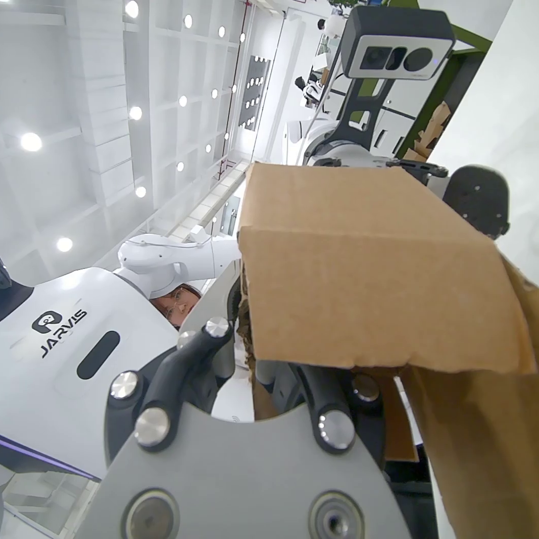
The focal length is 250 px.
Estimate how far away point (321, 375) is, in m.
0.069
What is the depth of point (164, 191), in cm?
523.4
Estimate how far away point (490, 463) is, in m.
0.058
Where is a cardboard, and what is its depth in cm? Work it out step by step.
Pixel: (358, 259)
Opposite edges: (244, 264), (505, 271)
Size in pixels = √((505 - 244)² + (271 - 264)²) = 261 px
True size ≈ 7.2 cm
Depth = focal length × true size / size in pixels = 250 × 7.2 / 261 = 6.9 cm
